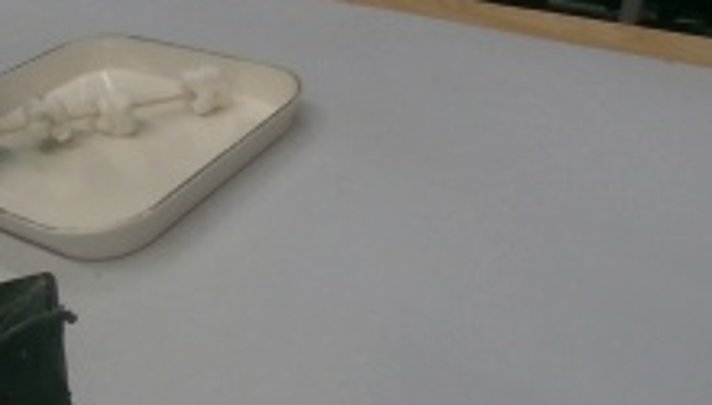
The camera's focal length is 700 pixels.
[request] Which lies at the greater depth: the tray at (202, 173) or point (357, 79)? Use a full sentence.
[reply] Of the tray at (202, 173) and point (357, 79), the more remote from the camera is point (357, 79).
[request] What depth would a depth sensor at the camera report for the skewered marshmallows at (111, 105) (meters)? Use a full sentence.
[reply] Measured from the camera, the skewered marshmallows at (111, 105) are 0.353m away.
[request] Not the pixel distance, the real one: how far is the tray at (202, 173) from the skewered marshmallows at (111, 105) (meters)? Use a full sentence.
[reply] The tray at (202, 173) and the skewered marshmallows at (111, 105) sit about 0.109m from each other.
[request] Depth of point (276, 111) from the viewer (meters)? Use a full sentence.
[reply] Point (276, 111) appears at a camera distance of 0.313m.
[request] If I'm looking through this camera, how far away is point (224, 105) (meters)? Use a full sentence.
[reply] The scene depth at point (224, 105) is 0.357m.
